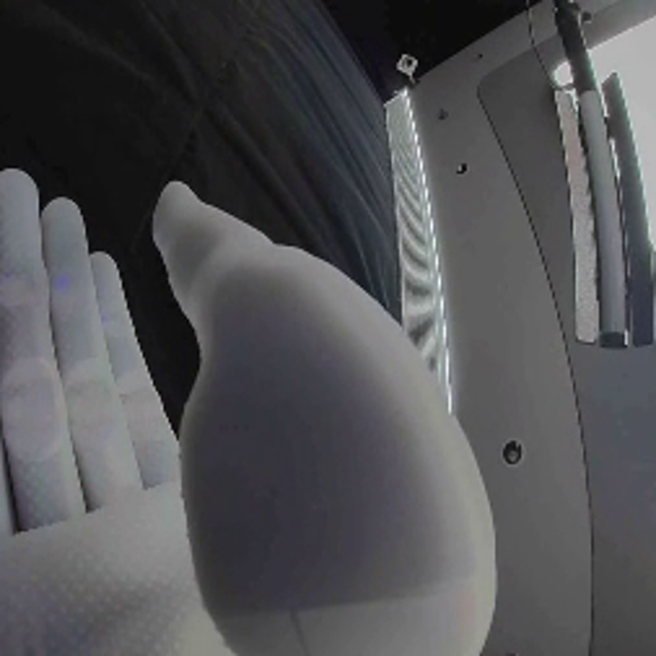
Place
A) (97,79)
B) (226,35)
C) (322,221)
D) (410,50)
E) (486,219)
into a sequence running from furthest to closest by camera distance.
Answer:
(410,50) > (486,219) > (322,221) > (226,35) > (97,79)

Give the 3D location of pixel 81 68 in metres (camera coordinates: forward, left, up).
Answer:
(0.529, 0.490, 0.461)

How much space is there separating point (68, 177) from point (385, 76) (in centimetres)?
267.5

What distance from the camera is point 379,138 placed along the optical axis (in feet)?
7.60

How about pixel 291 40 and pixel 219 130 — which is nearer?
pixel 219 130

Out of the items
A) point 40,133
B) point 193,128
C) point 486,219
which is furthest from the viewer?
point 486,219

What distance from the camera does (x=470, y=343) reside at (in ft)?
5.35

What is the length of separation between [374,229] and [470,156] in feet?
2.60

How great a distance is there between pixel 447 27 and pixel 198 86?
237.2 cm

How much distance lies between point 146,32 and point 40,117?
1.369 ft

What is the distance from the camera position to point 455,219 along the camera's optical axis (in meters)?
1.94

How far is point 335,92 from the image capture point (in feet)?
5.88

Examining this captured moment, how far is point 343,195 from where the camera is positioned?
1.56 metres

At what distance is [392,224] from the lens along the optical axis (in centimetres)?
211.6

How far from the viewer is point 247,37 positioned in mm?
1132

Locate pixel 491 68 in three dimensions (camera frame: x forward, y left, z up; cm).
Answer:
(217.4, -124.9, 139.6)

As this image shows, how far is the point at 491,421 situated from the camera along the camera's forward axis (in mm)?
1442

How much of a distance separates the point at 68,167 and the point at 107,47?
1.019 feet

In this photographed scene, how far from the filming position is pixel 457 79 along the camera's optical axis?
233.8cm

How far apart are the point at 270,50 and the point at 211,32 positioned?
37.9cm

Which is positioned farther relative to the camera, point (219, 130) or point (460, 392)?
point (460, 392)

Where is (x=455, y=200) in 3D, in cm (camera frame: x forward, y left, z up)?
(198.3, -76.1, 56.9)
